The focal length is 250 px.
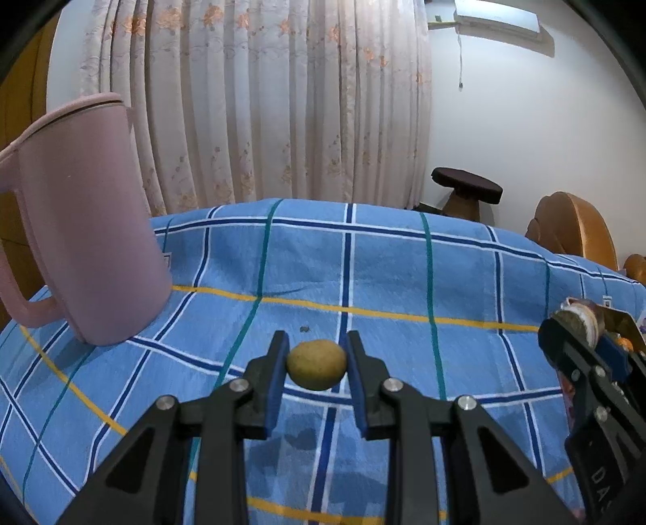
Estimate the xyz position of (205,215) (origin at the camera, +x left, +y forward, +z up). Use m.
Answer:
(0.129, 0.263, 0.071)

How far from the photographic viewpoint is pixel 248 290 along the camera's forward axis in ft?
0.75

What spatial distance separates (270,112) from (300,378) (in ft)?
3.47

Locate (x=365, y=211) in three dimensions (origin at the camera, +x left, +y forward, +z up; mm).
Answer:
(-50, 243, 66)

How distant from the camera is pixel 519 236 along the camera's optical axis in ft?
0.70

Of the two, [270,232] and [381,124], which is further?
[381,124]

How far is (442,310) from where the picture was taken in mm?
202

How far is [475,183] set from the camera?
4.819ft

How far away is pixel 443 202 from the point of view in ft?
7.07

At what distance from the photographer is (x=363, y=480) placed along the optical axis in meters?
0.10

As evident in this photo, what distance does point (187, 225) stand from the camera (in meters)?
0.27

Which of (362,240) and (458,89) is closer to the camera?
(362,240)

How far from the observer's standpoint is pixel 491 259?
20.0 centimetres

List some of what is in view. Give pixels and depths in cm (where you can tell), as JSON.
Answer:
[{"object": "small yellow-brown fruit", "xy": [317, 364], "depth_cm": 9.9}, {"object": "checked blue cloth", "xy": [464, 283], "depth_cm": 20.1}, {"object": "pink jug", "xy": [87, 218]}]

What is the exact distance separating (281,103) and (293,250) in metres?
0.93

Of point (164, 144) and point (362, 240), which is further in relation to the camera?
point (164, 144)

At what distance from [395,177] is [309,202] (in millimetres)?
1792

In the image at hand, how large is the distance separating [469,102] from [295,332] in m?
2.50
